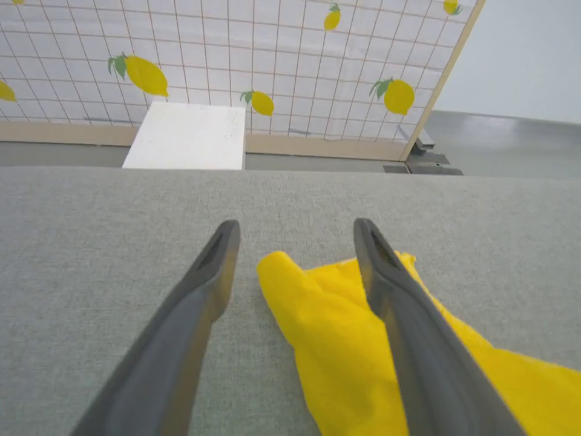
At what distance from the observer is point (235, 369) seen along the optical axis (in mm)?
148

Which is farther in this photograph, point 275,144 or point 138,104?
point 275,144

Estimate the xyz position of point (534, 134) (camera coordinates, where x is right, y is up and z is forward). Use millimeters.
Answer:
(924, 317, 1088)

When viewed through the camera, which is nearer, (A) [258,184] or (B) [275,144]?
(A) [258,184]

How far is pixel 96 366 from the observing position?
14.1 centimetres

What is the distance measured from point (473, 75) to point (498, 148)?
0.291m

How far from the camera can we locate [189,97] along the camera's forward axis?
0.676m

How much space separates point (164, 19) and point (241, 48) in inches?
6.15

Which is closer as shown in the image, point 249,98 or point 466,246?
point 466,246

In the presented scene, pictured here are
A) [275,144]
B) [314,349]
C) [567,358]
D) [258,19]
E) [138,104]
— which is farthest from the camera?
[275,144]

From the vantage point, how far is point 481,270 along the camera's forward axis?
0.687 ft

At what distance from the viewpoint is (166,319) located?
7.0 cm

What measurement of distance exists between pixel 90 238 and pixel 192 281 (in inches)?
5.84

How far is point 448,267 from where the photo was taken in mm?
208

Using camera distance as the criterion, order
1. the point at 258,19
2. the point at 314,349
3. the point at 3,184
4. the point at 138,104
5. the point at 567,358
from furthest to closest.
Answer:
the point at 138,104, the point at 258,19, the point at 3,184, the point at 567,358, the point at 314,349

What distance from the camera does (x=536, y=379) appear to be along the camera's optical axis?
129 mm

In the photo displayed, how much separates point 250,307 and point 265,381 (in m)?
0.039

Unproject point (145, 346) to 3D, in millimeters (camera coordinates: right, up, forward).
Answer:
(-31, -27, 63)

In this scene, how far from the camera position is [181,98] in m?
0.677

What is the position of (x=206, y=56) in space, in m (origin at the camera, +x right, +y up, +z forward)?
(-0.178, 0.343, 0.609)

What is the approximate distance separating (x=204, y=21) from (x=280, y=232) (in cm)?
55.0

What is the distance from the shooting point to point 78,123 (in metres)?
0.702

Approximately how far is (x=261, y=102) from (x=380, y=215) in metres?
0.557
